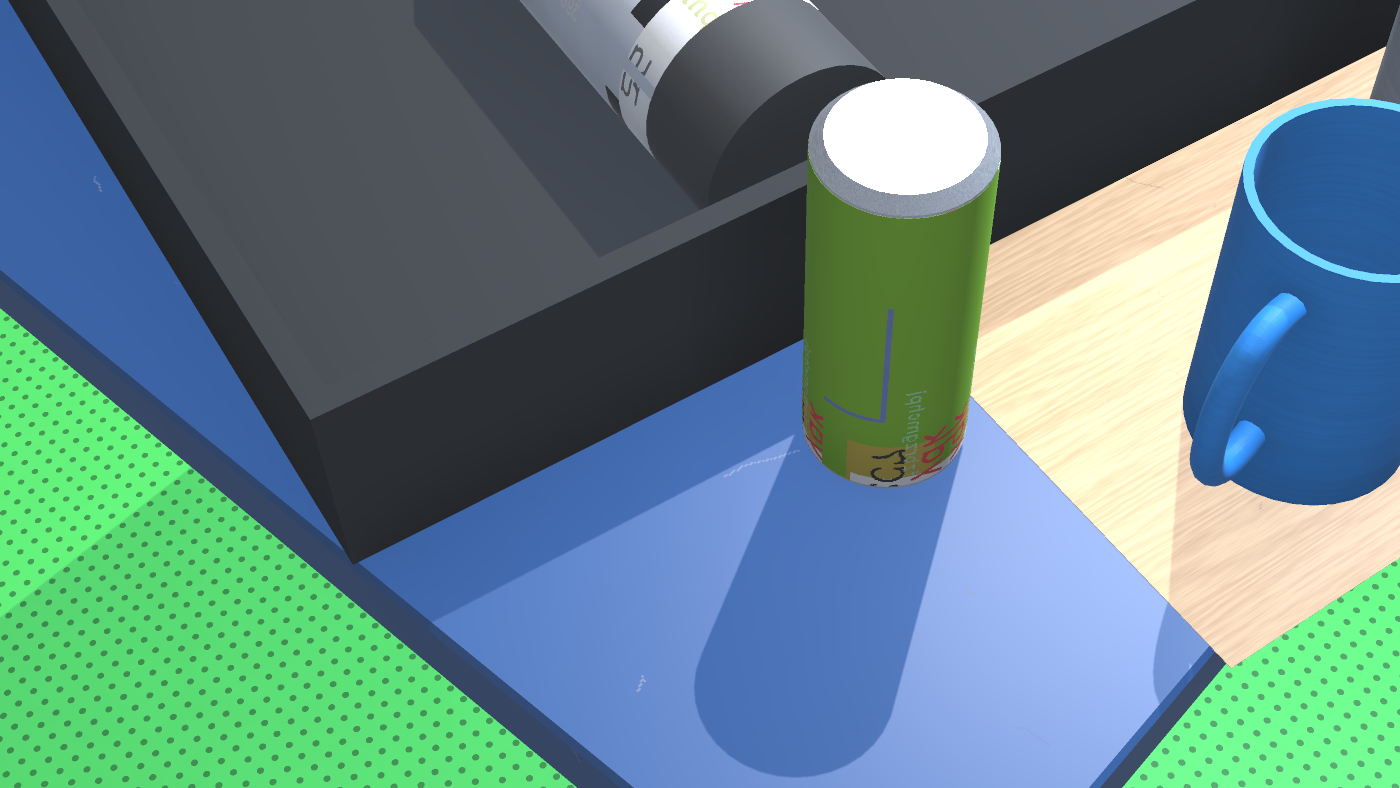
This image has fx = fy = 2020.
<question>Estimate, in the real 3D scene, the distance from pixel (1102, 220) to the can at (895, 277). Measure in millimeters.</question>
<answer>Around 179 mm</answer>
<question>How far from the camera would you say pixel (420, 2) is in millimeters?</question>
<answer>Around 789 mm</answer>
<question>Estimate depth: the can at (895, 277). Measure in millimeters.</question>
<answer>Around 559 mm</answer>
